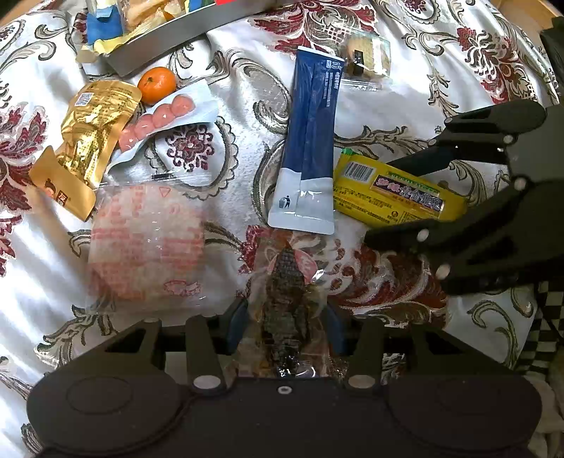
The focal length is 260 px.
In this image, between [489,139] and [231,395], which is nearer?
[231,395]

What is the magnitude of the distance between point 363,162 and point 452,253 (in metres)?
0.105

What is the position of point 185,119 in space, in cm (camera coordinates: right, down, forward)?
(-6.5, -8.1, 15.1)

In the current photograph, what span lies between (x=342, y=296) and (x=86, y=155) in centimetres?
19.6

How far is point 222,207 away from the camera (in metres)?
0.167

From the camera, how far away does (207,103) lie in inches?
6.37

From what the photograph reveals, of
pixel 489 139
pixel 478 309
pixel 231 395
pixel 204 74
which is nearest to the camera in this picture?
pixel 231 395

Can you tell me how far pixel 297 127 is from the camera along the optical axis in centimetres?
17.8

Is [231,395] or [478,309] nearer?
[231,395]

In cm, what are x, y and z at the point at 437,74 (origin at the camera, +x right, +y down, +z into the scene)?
(17.5, -19.4, 22.0)

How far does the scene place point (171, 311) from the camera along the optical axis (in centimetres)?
14.1

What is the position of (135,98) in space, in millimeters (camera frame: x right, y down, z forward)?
(-112, -107, 151)

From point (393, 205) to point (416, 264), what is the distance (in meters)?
0.043

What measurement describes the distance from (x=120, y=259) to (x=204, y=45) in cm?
20.9

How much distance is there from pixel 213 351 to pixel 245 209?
0.111 metres

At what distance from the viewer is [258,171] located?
0.571 ft

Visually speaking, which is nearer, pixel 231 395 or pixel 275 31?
pixel 231 395

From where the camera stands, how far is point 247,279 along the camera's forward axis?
0.161 m

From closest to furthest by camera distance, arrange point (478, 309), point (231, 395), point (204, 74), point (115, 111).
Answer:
point (231, 395) < point (115, 111) < point (478, 309) < point (204, 74)

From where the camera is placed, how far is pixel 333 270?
6.58 inches

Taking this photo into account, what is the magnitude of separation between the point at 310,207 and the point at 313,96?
9.2cm

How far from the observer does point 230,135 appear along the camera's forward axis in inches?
6.69

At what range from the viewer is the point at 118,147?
153 millimetres
